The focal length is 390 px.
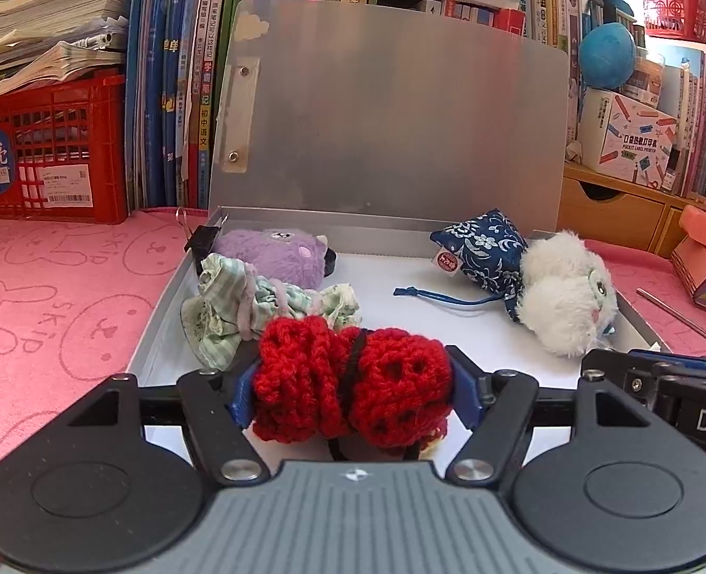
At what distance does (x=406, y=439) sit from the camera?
0.413ft

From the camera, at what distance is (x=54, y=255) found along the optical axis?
0.254 meters

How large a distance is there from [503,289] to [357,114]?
181mm

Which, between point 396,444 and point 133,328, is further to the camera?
point 133,328

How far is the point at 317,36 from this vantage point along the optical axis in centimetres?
27.8

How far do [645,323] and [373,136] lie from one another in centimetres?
25.5

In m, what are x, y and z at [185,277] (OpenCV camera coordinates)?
(-0.097, -0.005, 0.215)

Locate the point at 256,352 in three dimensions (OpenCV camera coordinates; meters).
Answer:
(-0.033, 0.023, 0.130)

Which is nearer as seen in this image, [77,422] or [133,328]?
[77,422]

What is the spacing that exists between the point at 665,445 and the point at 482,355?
170 mm

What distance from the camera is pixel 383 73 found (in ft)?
0.957

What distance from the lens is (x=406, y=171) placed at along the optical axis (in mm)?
316

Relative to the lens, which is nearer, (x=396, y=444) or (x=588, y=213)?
(x=396, y=444)

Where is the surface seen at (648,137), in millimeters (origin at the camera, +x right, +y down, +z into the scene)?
(342, -167, 333)

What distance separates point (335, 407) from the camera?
12.3cm

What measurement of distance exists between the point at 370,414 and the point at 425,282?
174 millimetres

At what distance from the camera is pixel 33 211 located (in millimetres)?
298

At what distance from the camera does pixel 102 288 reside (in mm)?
230

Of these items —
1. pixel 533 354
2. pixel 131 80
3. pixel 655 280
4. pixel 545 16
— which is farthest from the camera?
pixel 655 280

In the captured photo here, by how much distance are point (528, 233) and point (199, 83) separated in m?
0.324

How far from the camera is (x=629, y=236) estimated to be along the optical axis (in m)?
0.386

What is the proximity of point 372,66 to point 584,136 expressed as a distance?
0.882ft

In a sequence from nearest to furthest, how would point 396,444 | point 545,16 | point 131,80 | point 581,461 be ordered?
1. point 581,461
2. point 396,444
3. point 131,80
4. point 545,16
